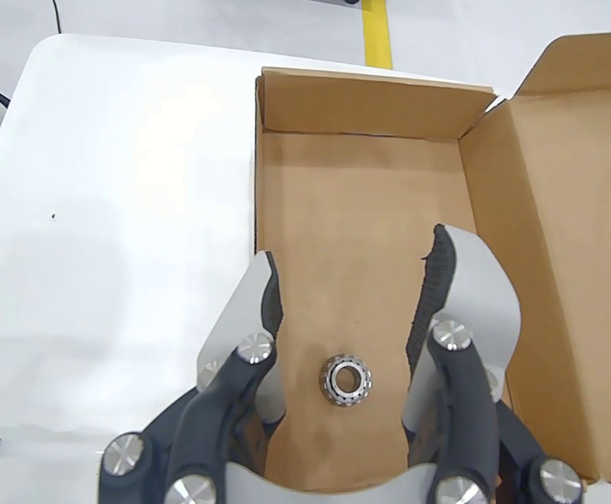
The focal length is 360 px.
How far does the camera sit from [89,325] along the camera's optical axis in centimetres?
27.9

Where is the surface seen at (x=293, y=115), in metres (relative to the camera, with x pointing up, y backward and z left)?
(0.121, -0.326, 0.013)

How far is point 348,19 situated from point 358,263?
50.05 inches

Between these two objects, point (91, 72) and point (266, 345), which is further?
point (91, 72)

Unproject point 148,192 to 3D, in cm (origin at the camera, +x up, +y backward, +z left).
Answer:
(4.9, -31.9, 13.3)

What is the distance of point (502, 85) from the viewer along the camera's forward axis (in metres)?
1.215

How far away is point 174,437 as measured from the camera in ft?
0.237

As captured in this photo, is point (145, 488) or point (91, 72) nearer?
point (145, 488)

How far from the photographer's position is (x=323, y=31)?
1228mm

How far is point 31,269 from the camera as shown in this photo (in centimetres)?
29.0

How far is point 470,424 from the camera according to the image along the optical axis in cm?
6.5

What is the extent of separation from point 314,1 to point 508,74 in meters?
0.754

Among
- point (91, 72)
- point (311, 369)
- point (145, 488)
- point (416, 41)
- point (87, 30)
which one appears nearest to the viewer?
point (145, 488)

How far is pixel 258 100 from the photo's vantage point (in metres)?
0.283

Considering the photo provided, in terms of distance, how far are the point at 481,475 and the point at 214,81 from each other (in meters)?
0.387

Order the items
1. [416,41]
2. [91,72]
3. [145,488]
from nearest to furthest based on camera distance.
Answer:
[145,488]
[91,72]
[416,41]

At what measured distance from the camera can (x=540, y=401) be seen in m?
0.241

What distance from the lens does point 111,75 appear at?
0.356 metres

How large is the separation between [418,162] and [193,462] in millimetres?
329

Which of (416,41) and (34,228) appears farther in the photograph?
(416,41)

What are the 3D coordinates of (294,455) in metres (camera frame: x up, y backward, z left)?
(-0.145, -0.254, 0.009)

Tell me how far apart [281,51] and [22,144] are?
1.029 metres

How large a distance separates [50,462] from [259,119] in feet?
0.908
